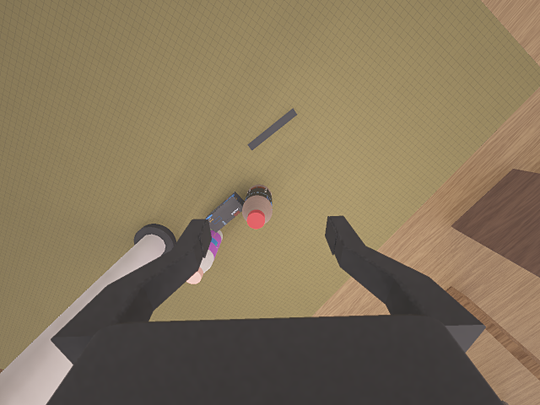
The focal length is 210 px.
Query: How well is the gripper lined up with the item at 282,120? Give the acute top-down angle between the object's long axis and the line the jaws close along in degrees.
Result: 36
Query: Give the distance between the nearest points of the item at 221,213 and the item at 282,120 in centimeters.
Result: 10
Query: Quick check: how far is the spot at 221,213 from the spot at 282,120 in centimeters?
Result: 22
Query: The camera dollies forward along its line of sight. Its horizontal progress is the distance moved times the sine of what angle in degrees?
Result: 21
